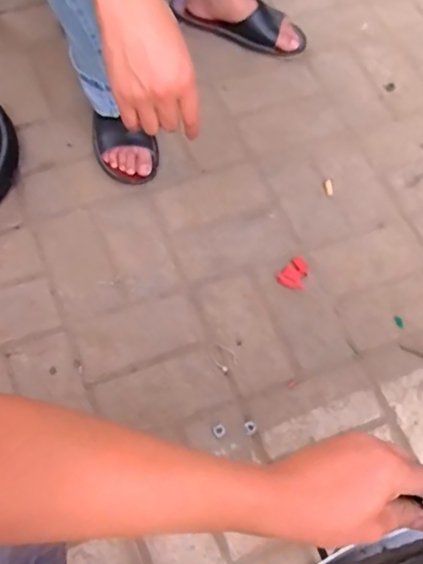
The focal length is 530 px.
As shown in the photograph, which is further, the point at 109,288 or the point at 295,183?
the point at 295,183

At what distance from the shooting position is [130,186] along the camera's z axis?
2.991 ft

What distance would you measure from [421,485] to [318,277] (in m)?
0.54

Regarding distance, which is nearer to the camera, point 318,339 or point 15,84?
point 318,339

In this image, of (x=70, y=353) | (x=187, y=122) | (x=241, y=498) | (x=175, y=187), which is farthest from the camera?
(x=175, y=187)

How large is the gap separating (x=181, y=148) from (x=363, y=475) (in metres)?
0.71

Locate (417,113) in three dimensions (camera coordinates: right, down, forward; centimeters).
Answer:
(37.5, -30.2, 104.8)

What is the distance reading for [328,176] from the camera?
37.95 inches

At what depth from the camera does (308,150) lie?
3.223 feet

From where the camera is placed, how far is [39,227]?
0.86 metres

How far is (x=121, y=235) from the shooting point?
33.92 inches

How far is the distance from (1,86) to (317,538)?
39.78 inches

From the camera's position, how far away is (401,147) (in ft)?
3.30

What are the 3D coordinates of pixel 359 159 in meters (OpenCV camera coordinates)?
(0.258, -0.211, 0.991)

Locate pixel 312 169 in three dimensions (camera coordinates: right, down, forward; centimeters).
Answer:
(17.1, -19.0, 96.6)

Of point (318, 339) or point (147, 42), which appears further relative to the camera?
point (318, 339)

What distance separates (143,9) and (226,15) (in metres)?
0.64

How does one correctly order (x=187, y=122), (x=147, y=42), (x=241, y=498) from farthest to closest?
(x=187, y=122) > (x=147, y=42) > (x=241, y=498)

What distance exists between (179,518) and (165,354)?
1.591 feet

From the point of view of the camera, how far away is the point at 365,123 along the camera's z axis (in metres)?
1.02

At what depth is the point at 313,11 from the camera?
1155 millimetres

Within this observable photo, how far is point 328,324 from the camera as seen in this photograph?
2.723 feet

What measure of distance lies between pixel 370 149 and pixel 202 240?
0.36 meters
